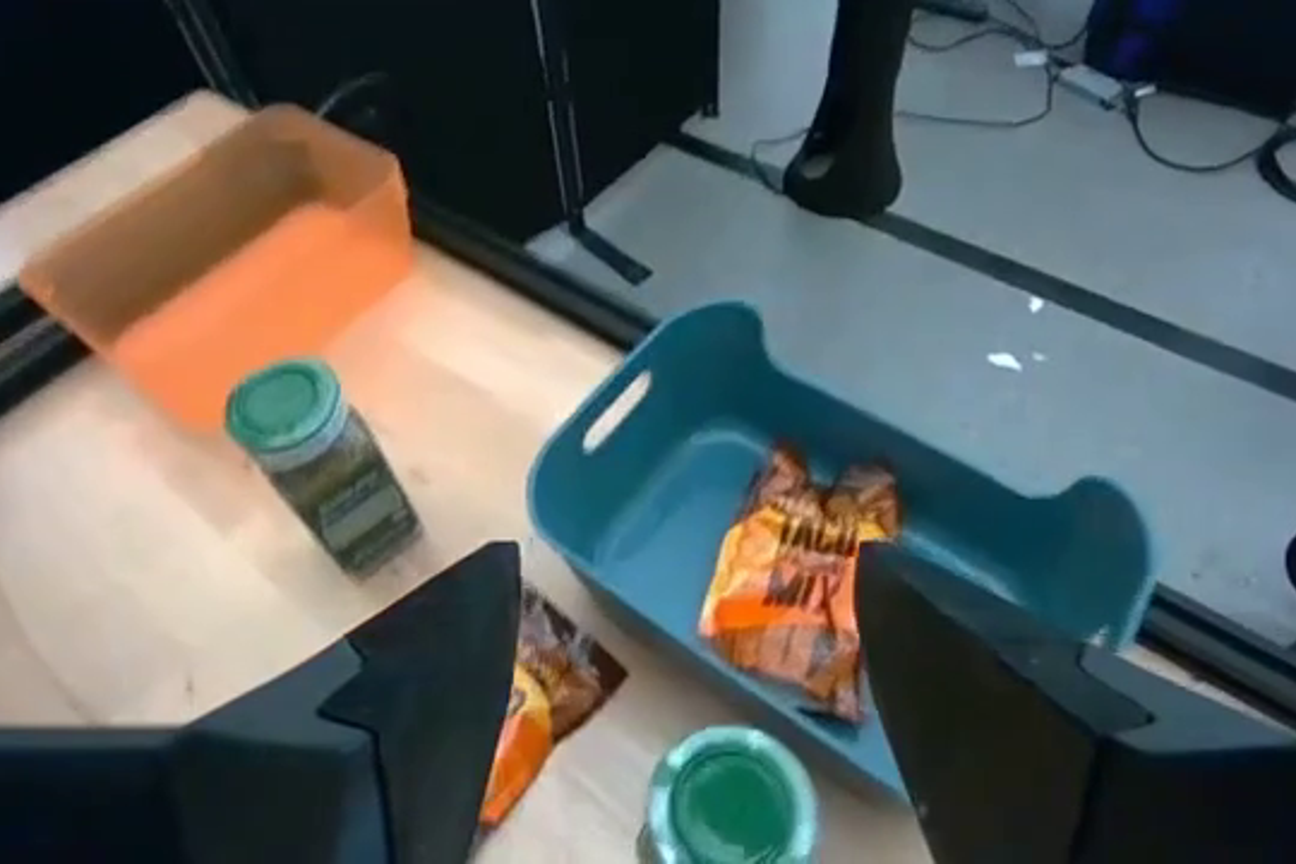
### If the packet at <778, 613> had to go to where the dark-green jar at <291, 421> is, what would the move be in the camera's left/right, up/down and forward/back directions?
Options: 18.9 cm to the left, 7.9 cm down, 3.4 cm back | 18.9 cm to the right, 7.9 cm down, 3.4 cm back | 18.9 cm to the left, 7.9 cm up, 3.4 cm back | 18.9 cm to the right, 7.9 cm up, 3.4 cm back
18.9 cm to the left, 7.9 cm up, 3.4 cm back

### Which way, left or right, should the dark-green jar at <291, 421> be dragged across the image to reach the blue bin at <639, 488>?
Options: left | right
right

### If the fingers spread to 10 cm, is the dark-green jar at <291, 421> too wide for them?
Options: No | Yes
No

